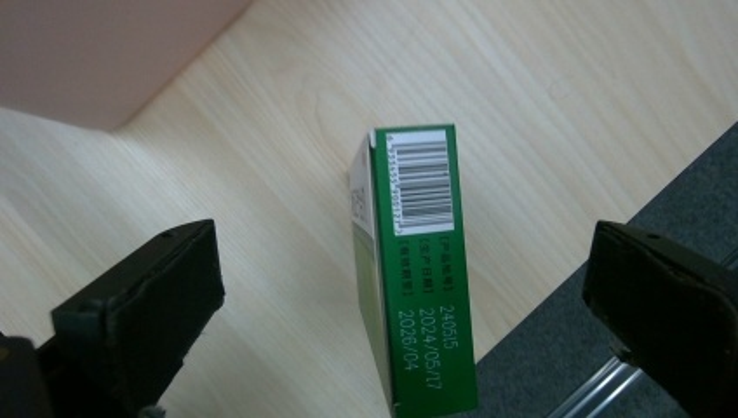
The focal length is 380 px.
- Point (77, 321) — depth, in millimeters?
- 54 millimeters
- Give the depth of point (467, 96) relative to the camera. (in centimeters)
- 26.2 centimeters
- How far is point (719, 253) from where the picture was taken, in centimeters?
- 97.8 centimeters
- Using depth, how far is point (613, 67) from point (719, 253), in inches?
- 41.2 inches
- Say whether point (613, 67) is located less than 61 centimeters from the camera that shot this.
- yes
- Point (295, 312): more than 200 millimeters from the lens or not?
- yes
